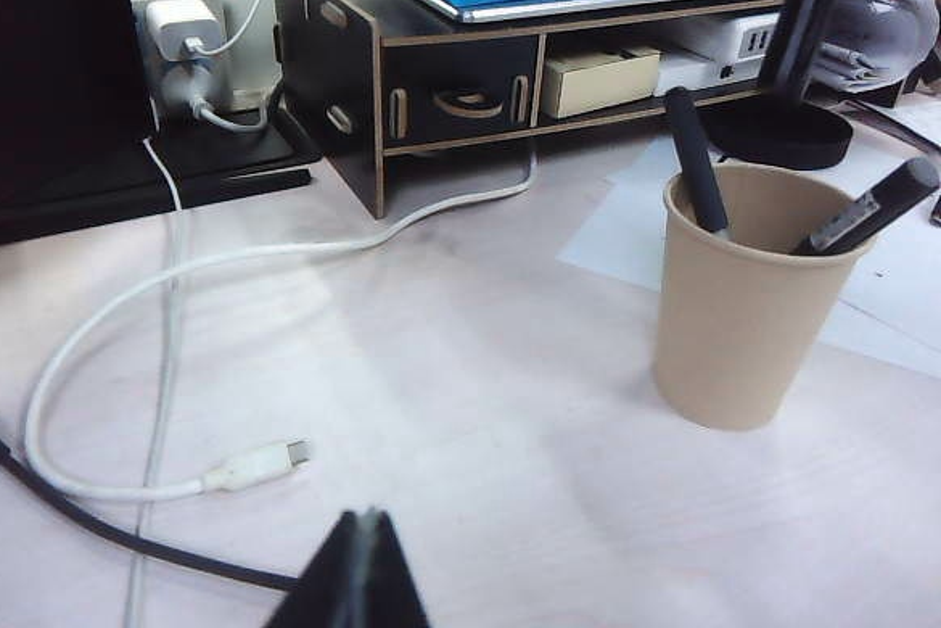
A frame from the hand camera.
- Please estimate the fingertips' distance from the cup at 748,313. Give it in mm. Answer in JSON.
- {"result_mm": 213}
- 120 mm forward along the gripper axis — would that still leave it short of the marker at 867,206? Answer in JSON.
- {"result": true}
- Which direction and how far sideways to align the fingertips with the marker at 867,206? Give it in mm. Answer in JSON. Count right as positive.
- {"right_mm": 149}
